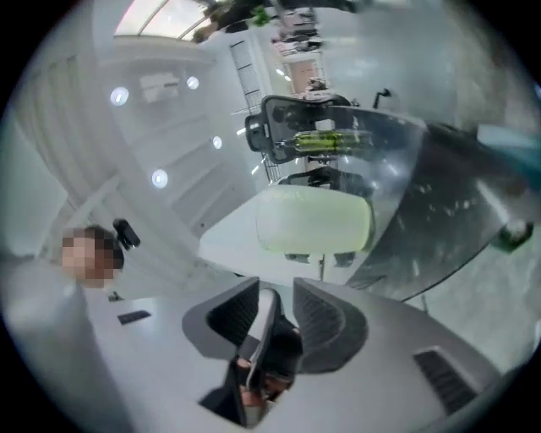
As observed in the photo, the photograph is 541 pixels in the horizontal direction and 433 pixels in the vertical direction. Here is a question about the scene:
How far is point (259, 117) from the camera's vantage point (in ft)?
2.641

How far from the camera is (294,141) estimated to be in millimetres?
365

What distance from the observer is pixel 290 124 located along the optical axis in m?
0.812

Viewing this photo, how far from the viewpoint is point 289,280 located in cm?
128.3

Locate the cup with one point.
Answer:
(312, 219)

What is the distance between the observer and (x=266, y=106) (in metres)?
0.740

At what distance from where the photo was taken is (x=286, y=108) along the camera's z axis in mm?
752

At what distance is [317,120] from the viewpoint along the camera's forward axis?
77.9 centimetres

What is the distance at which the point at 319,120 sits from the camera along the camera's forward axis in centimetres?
77.0
